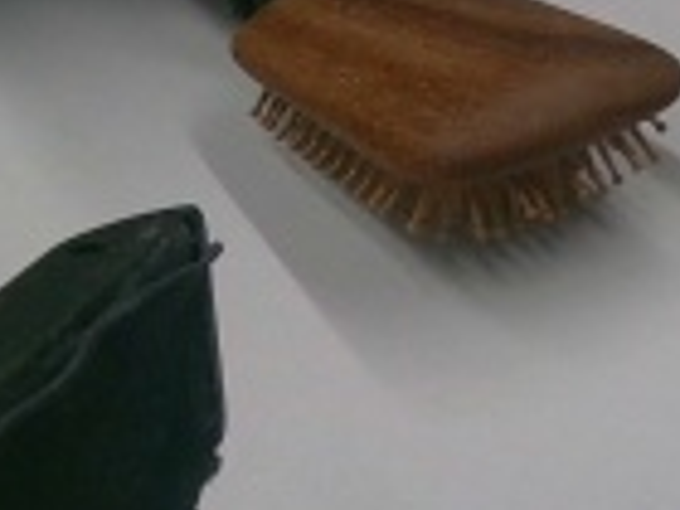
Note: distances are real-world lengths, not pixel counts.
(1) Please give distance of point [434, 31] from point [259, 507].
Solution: 5.1 in
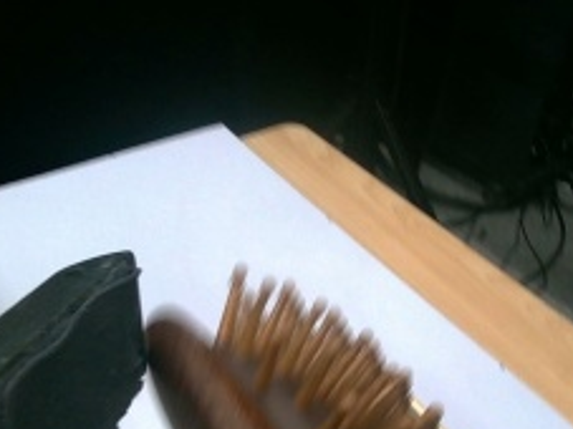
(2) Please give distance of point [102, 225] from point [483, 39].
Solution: 47.5 in
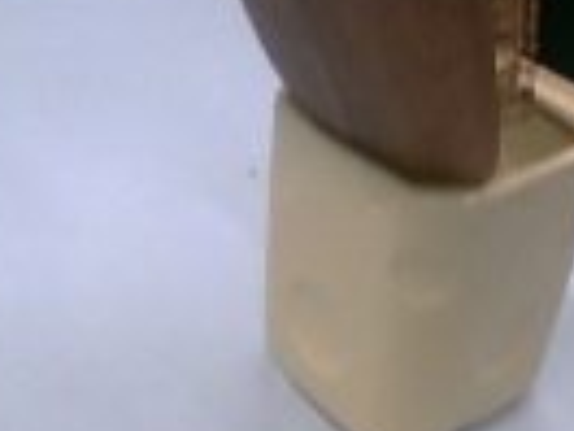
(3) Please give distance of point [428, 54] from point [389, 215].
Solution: 2.4 in
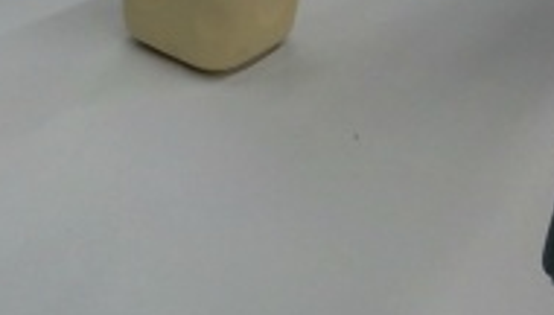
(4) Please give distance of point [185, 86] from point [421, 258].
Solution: 6.1 in
